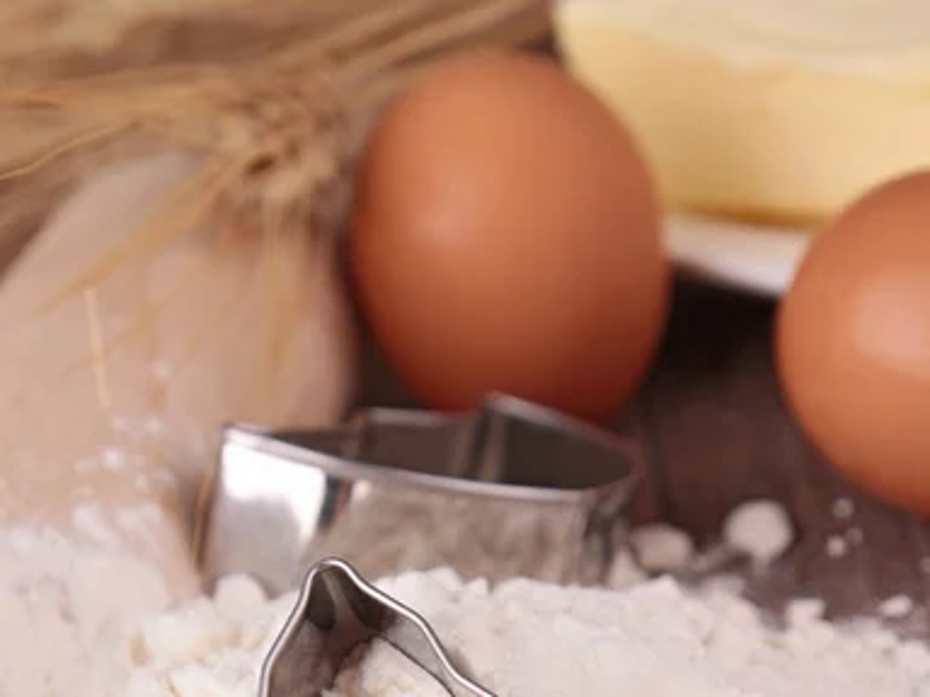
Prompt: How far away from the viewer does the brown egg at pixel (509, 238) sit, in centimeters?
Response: 36.9 centimeters

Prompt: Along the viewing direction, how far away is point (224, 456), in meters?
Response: 0.347 meters

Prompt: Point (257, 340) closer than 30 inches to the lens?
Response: yes

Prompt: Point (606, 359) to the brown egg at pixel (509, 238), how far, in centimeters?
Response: 2.7 centimeters

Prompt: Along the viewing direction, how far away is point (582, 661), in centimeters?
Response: 30.2 centimeters

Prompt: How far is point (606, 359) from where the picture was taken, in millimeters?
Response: 385 millimeters

